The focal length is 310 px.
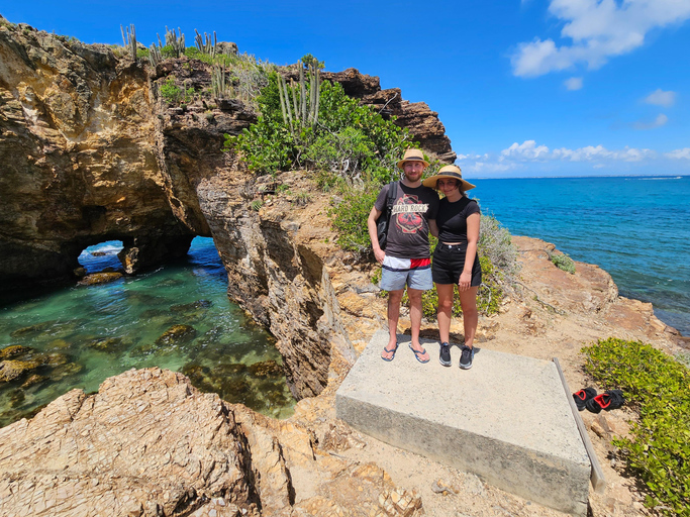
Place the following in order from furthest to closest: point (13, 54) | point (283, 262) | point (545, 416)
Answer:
1. point (13, 54)
2. point (283, 262)
3. point (545, 416)

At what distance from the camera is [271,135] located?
8914mm

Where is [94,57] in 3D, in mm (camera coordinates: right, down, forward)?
(-9522, -7658, 11536)

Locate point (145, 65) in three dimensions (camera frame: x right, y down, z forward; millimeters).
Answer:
(-8104, -7873, 12408)

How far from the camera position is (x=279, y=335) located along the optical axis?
9.03 metres

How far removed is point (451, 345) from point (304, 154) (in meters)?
6.04

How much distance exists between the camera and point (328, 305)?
5947mm

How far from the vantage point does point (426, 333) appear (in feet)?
16.0

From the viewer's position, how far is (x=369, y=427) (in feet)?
10.5

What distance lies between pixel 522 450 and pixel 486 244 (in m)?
5.16

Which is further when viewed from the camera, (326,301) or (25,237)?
(25,237)

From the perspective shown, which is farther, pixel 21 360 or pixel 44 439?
pixel 21 360

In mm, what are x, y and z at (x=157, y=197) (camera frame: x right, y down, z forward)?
(-9463, -3082, 15362)

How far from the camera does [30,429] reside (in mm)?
2328

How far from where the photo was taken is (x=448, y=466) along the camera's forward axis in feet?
9.55

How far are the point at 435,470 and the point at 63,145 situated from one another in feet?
53.8

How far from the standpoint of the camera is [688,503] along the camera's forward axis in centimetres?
250

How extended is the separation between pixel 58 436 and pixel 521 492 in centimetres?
373

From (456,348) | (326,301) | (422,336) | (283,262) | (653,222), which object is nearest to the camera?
(456,348)

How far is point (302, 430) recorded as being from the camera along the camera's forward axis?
3.25 m

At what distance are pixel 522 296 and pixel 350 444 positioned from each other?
17.2ft

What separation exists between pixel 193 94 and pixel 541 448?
507 inches

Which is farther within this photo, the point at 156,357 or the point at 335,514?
the point at 156,357
